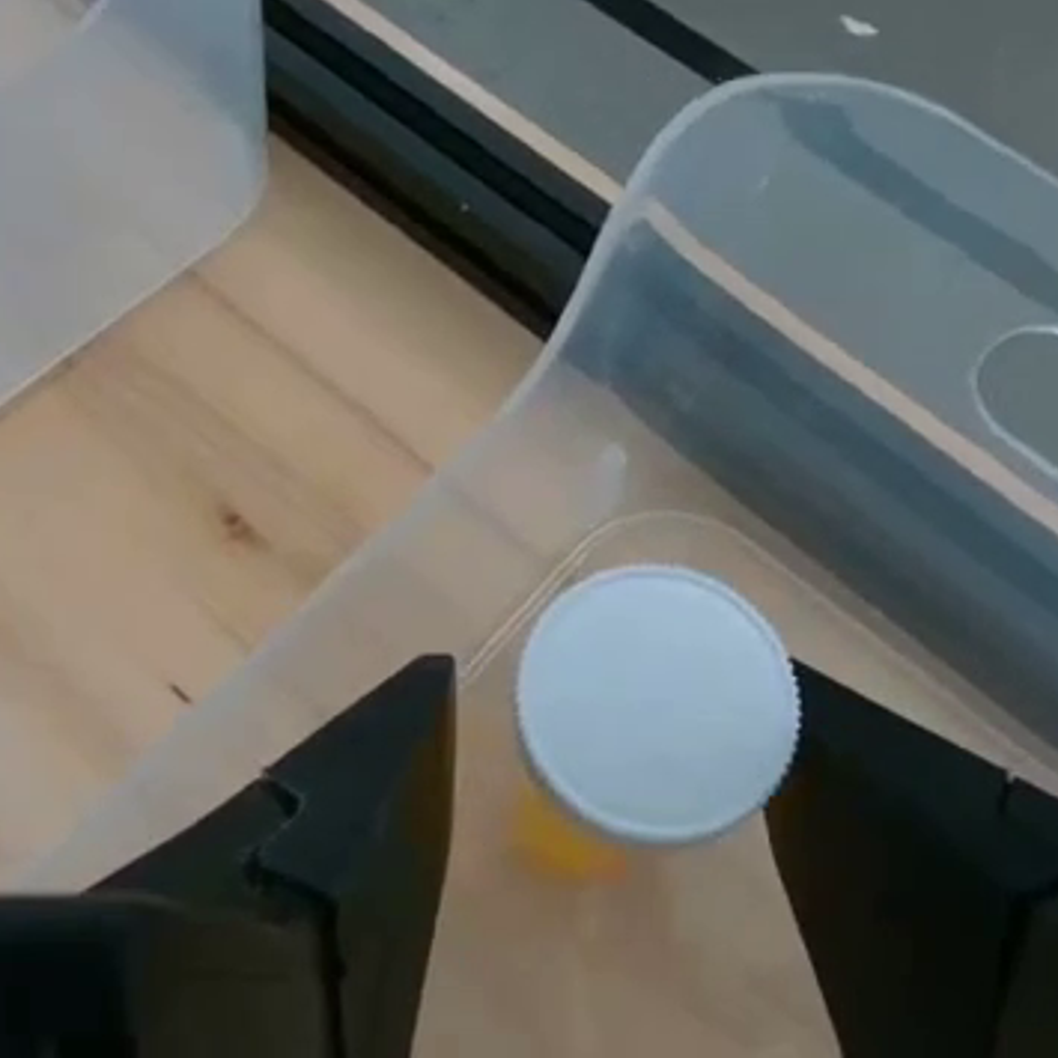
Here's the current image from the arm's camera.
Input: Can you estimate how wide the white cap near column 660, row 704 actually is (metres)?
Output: ~0.023 metres
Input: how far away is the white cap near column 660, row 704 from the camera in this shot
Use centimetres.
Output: ~7.7 centimetres
